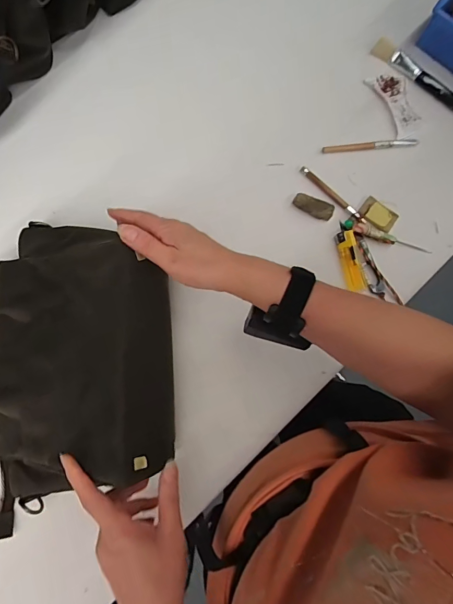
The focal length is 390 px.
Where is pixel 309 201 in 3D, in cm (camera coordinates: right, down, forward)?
(10.7, -13.2, 50.2)

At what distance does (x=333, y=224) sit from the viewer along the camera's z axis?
505 millimetres

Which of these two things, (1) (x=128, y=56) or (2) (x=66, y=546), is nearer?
(2) (x=66, y=546)

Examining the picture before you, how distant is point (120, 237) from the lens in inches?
14.49

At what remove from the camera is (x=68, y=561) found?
45.2 centimetres

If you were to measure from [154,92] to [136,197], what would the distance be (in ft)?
0.496

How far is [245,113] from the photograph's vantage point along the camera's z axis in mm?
519

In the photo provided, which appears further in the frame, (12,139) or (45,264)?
(12,139)

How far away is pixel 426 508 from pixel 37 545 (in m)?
0.431

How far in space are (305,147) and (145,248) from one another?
28.4cm

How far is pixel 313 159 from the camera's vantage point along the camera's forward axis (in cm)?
51.3

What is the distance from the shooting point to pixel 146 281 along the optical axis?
1.308ft

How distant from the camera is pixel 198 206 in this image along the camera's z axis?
21.03 inches

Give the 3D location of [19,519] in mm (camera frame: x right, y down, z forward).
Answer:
(-242, 249, 454)

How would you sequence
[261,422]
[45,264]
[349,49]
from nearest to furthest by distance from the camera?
[45,264], [261,422], [349,49]

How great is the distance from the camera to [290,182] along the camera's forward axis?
510 millimetres

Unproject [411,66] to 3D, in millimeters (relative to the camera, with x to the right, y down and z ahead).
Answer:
(255, -329, 528)

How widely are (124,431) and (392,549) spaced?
0.239 meters

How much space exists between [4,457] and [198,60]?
57.1cm

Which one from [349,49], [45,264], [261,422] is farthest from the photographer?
[349,49]

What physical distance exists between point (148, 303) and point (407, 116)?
433 mm

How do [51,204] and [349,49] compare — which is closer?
[51,204]

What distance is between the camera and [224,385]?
491 millimetres
